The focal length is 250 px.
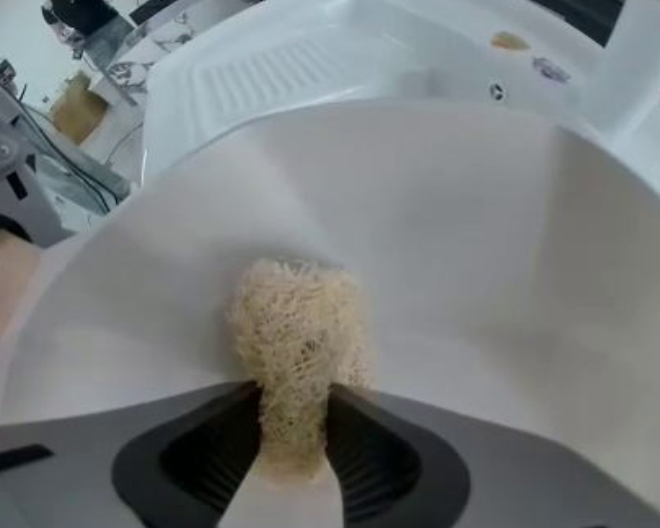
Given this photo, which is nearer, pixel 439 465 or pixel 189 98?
pixel 439 465

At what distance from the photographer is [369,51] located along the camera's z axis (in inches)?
10.66

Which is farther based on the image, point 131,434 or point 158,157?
point 158,157

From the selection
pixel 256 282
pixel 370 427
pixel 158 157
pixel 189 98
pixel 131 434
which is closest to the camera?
pixel 131 434

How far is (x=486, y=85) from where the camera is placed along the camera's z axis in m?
0.21

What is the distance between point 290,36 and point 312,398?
46.0 centimetres

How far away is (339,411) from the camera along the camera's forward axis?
0.09 meters

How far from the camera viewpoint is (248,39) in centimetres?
29.0

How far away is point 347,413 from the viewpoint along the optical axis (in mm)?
86

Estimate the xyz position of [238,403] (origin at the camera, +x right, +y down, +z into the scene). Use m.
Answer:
(-0.035, 0.055, 0.085)

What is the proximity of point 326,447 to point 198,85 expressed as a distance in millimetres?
410

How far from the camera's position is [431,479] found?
0.149 ft

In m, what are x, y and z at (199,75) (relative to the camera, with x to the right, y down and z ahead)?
(-0.180, -0.276, 0.274)

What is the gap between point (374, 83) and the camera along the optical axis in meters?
0.26

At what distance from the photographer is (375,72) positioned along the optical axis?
10.19 inches

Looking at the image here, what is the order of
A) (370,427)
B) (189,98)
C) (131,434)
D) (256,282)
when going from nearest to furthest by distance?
(131,434), (370,427), (256,282), (189,98)

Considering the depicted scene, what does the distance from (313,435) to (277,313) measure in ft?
0.20

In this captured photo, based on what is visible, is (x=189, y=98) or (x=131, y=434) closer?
(x=131, y=434)

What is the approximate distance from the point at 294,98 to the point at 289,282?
0.825 feet

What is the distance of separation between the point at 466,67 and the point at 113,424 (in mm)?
378

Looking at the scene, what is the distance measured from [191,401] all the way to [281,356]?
0.04 meters

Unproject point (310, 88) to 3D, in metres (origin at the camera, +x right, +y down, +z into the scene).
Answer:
(-0.018, -0.207, 0.255)

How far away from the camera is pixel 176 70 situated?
0.28 meters
